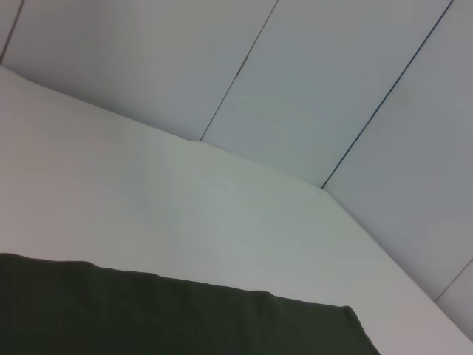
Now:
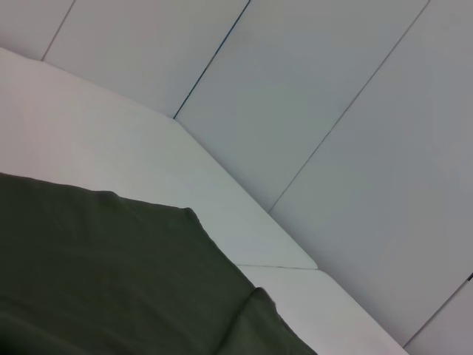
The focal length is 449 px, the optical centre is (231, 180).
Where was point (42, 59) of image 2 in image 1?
[200, 139]
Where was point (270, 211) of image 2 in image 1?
[438, 300]
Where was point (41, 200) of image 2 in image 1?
[200, 306]
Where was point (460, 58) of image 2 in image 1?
out of view
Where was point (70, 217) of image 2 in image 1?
[227, 327]
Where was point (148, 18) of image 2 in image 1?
[300, 92]
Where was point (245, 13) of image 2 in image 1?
[404, 77]
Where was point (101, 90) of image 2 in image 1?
[253, 164]
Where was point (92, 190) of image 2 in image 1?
[246, 290]
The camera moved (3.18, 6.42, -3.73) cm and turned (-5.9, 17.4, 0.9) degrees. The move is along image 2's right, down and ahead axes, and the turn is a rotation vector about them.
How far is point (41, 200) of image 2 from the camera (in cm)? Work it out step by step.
Same point in image 1: (200, 306)
Lens distortion: small
Corrected for the turn = (200, 306) rotated by (5.9, -17.4, -0.9) degrees = (60, 266)
Parallax in y = 266 - 200 = 66 px
Pixels from centre = 266 - 180 = 86 px
Depth = (focal length × move down - pixels from centre × move ahead) / parallax = (449 × 6.42 - 86 × (-3.73)) / 66 = (2882.58 - (-320.78)) / 66 = 3203.36 / 66 = 48.5 cm
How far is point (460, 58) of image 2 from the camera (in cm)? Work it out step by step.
Same point in image 1: out of view, so can't triangulate
Estimated depth ≈ 87.8 cm
